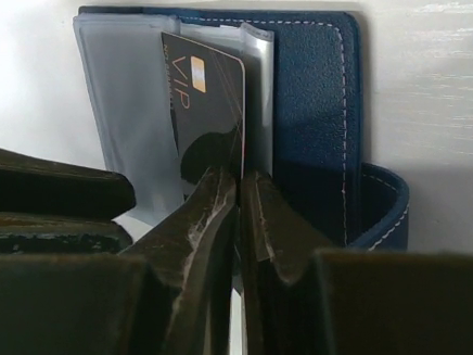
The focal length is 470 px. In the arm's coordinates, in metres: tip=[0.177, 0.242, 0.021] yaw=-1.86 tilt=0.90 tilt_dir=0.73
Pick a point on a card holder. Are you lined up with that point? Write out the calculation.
Card holder: at (347, 194)
Going straight down, the gripper lands at: (239, 179)
Offset right in the picture: about 0.033 m
Offset up in the picture: about 0.006 m, ignoring height (the point only appears below the landing spot because of the viewpoint)
Picture right, in the arm's axes = (cos(yaw), sin(yaw)) = (cos(-1.86), sin(-1.86)) = (-0.285, -0.958)
Picture up, in the arm's axes = (-sin(yaw), cos(yaw)) = (0.958, -0.285)
Move = offset right * picture right + offset up * picture up = 0.033 * (-0.285, -0.958) + 0.006 * (0.958, -0.285) = (-0.004, -0.033) m
New position = tip + move = (0.177, 0.242) + (-0.004, -0.033) = (0.173, 0.209) m
Length of the move = sqrt((-0.004)^2 + (-0.033)^2) = 0.033 m
Lined up (within 0.02 m)? 0.033 >= 0.02, so no
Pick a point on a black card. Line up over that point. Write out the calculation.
Black card: at (204, 70)
Going straight down, the gripper lands at: (239, 179)
Offset right in the picture: about -0.028 m
Offset up in the picture: about 0.027 m
Picture right, in the arm's axes = (cos(yaw), sin(yaw)) = (cos(-1.86), sin(-1.86)) = (-0.285, -0.958)
Picture up, in the arm's axes = (-sin(yaw), cos(yaw)) = (0.958, -0.285)
Move = offset right * picture right + offset up * picture up = -0.028 * (-0.285, -0.958) + 0.027 * (0.958, -0.285) = (0.034, 0.019) m
New position = tip + move = (0.177, 0.242) + (0.034, 0.019) = (0.211, 0.261) m
Length of the move = sqrt(0.034^2 + 0.019^2) = 0.039 m
Lined up to begin with (within 0.02 m)? 0.039 >= 0.02, so no
